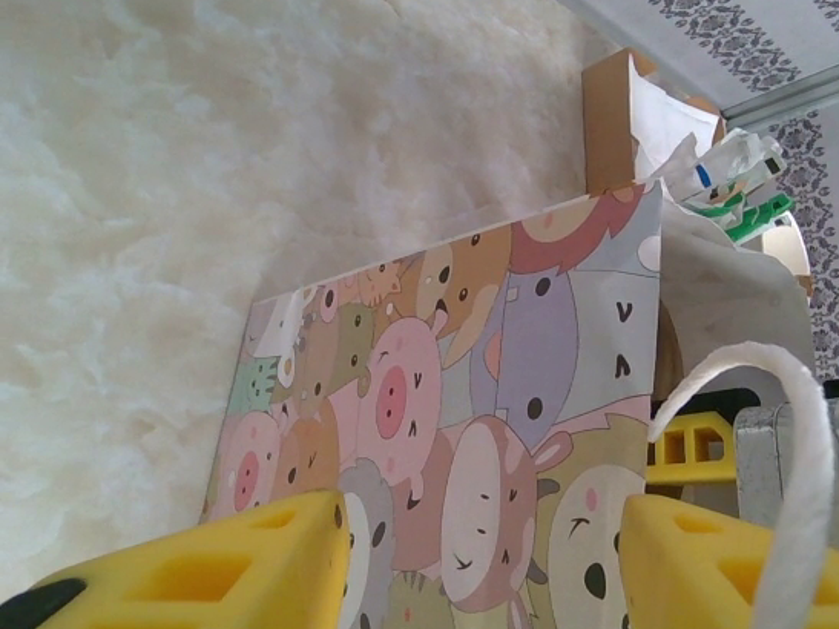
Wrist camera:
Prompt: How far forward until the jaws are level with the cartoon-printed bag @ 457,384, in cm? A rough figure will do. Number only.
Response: 9

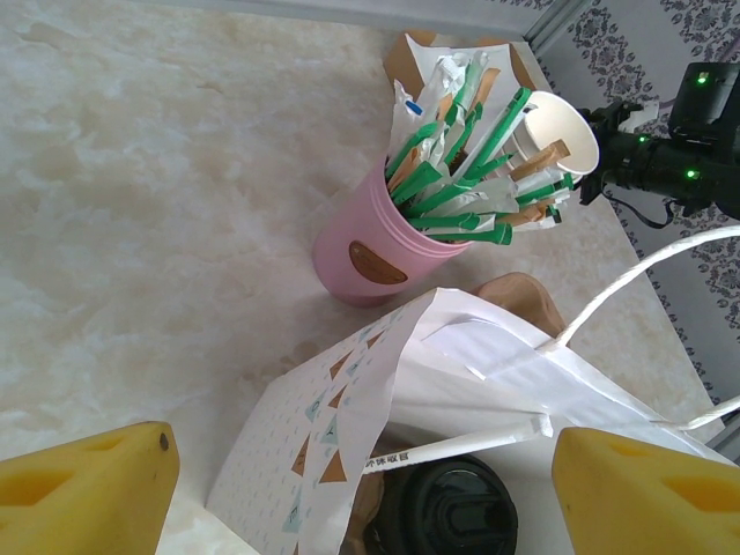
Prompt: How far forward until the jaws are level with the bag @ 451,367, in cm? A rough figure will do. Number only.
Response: 12

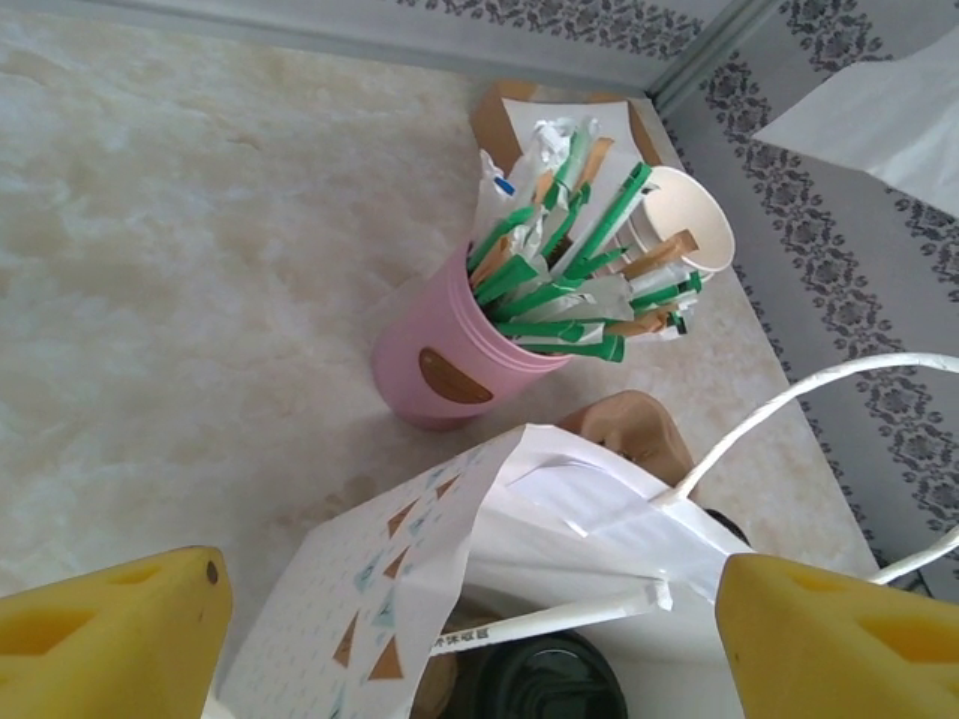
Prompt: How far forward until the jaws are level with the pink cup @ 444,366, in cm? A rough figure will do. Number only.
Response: 28

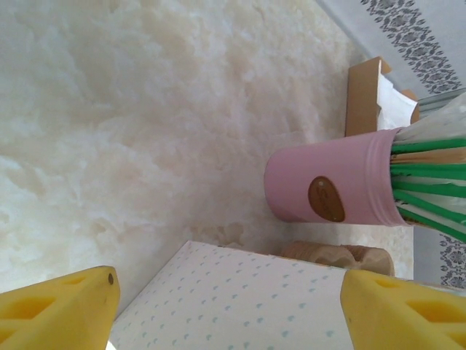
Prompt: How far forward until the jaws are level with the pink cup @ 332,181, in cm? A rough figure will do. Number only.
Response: 20

